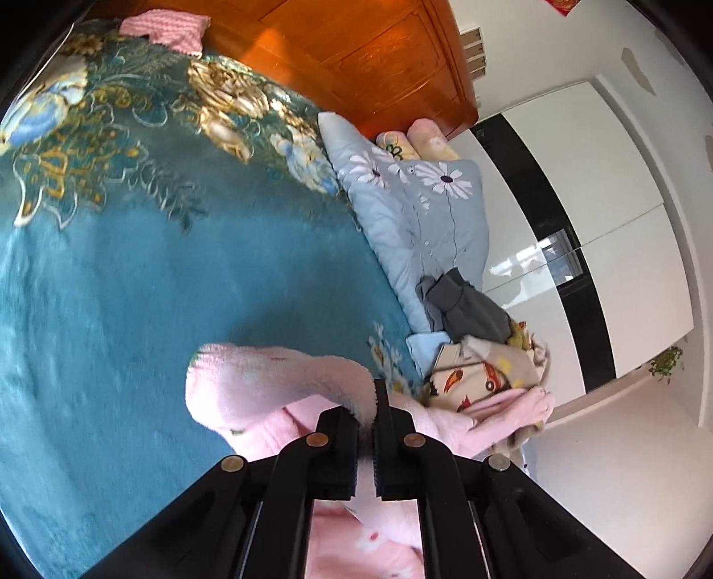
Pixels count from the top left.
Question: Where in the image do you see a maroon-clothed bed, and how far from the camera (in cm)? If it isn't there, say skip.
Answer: skip

Question: What is the direct line distance between point <424, 133> and point <504, 176>? A rough figure will do. Use a full sentence.
Answer: The vector from point <424, 133> to point <504, 176> has a length of 78 centimetres.

Question: Where in the image can you see the bed? If it isn't there, say skip.
Answer: <133, 290>

